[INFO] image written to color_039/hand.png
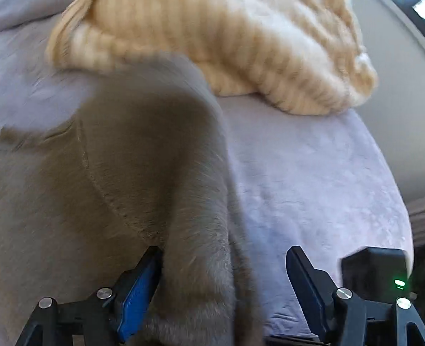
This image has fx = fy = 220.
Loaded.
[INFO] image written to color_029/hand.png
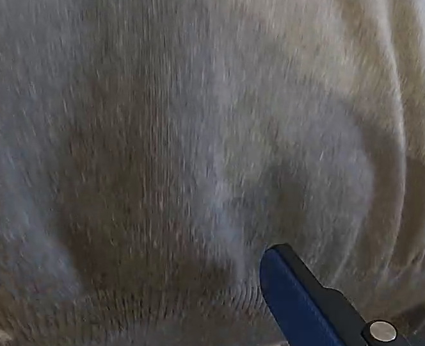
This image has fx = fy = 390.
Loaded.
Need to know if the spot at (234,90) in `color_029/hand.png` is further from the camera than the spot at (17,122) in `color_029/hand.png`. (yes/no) Yes.
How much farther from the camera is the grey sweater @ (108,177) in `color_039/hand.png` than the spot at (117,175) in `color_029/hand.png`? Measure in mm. 25
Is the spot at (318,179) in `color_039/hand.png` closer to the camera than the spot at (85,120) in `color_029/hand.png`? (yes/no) No.
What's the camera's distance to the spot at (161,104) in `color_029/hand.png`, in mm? 129
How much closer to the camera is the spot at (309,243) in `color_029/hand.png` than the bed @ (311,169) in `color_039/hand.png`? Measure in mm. 103
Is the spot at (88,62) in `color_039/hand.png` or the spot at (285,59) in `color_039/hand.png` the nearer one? spot at (88,62) in `color_039/hand.png`
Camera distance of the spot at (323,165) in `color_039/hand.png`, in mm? 289
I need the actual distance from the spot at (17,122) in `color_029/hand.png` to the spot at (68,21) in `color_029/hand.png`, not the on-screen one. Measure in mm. 38
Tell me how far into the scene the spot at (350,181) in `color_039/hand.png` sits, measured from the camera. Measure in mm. 304
